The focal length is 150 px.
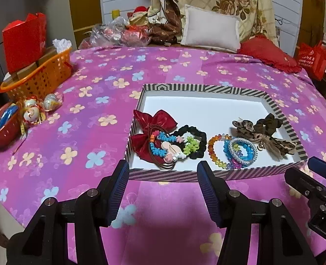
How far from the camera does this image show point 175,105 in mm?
345

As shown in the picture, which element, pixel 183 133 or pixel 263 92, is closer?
pixel 183 133

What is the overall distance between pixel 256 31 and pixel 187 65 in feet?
2.786

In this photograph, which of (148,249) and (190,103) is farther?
(190,103)

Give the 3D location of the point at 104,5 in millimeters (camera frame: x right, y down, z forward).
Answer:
(-495, -1067, 884)

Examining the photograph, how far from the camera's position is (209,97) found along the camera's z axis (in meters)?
0.364

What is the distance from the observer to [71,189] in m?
0.204

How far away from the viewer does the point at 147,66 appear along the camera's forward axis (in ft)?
1.711

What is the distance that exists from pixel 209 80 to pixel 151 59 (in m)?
0.274

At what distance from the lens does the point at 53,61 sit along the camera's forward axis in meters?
0.387

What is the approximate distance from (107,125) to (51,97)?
8.32 inches

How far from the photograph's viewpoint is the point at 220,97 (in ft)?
1.185

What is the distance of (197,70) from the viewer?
493 millimetres

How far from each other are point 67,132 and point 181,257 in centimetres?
32.0

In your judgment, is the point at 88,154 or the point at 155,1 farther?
the point at 155,1

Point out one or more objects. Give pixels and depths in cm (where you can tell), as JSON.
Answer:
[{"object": "silver ring", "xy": [242, 150]}, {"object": "red bow", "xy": [154, 122], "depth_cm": 27.7}, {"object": "flower-bead bracelet", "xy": [164, 145]}, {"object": "black scrunchie", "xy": [203, 139], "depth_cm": 25.6}, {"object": "striped box lid", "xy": [181, 175], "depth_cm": 20.1}, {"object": "leopard bow", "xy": [263, 136], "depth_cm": 24.9}]

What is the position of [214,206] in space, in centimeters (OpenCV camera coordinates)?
(2.9, 4.3, 7.6)

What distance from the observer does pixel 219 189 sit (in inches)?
3.28
